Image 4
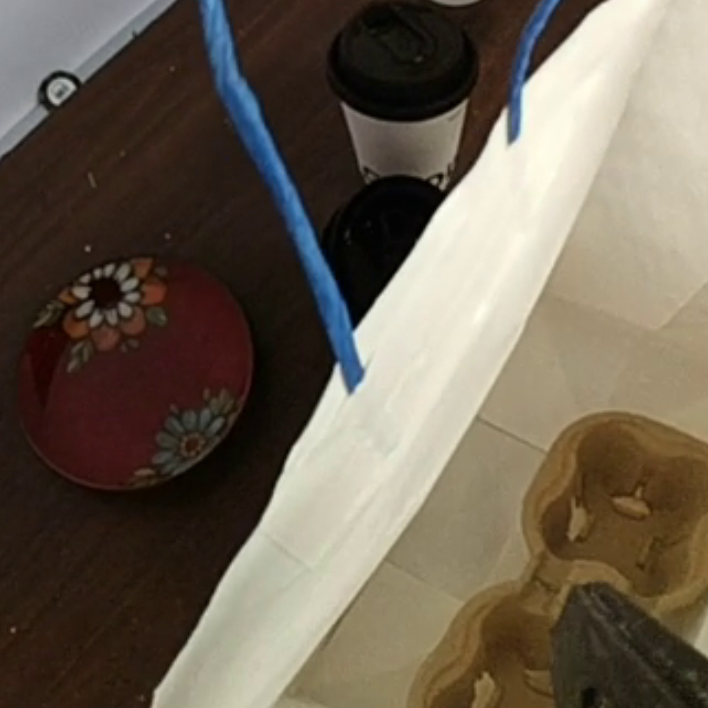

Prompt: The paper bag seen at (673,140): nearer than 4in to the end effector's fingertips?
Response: no

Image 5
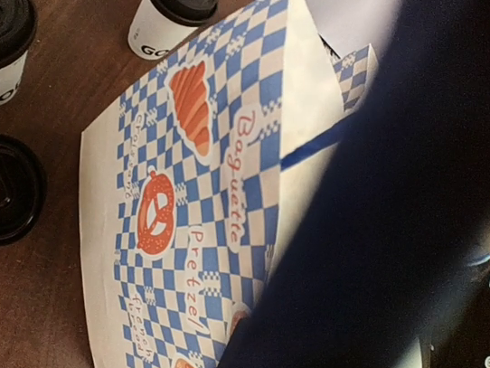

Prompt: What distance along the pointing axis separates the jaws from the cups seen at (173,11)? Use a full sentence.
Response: For the fingertips to be even with the cups seen at (173,11), the arm must advance 10.4in.

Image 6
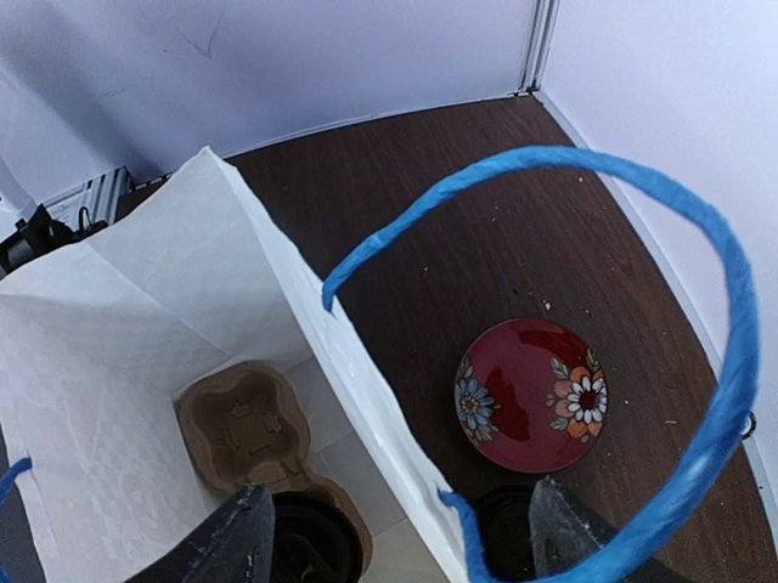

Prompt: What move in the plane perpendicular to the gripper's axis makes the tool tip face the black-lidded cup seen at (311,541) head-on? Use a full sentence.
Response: To face the black-lidded cup seen at (311,541) head-on, the hand should translate 2.1in to the left and 5.8in down.

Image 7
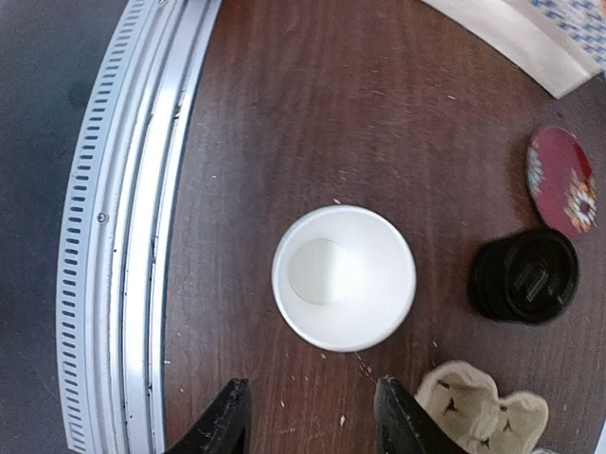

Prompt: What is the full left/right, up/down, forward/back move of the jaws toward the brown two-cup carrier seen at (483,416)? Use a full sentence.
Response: Your fingertips get to the brown two-cup carrier seen at (483,416) if you move the hand 7.1in to the right, 7.9in down and 3.8in forward.

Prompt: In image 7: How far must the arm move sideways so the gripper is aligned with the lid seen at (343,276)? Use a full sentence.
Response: Seen from the wrist camera, the lid seen at (343,276) is offset from the fingertips by 1.2in to the right.

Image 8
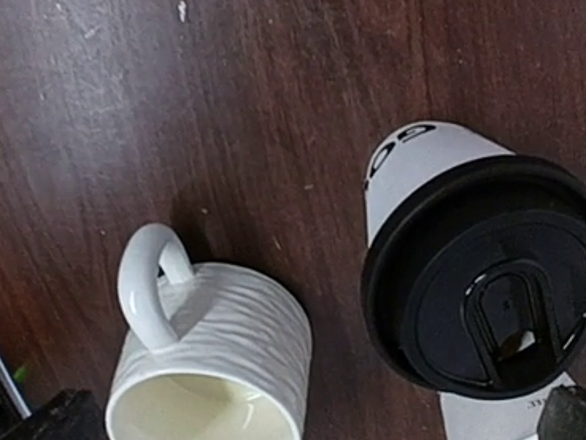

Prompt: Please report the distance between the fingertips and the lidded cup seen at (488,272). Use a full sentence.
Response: From the end effector fingertips to the lidded cup seen at (488,272) it is 3.1in.

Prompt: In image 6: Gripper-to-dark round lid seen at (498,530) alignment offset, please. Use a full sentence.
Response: The planar move that aligns the end effector with the dark round lid seen at (498,530) is 3.0in to the right and 7.5in down.

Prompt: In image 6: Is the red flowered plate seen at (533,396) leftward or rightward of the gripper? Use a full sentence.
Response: The red flowered plate seen at (533,396) lies to the gripper's right.

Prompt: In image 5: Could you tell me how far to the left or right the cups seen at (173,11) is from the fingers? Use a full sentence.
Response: To line the gripper up with the cups seen at (173,11), it needs to move 3.5in to the left.

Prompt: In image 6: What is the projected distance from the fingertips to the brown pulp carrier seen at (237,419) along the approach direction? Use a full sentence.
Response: Only counting the approach direction, the brown pulp carrier seen at (237,419) is forward of the fingertip plane by 8.7in.

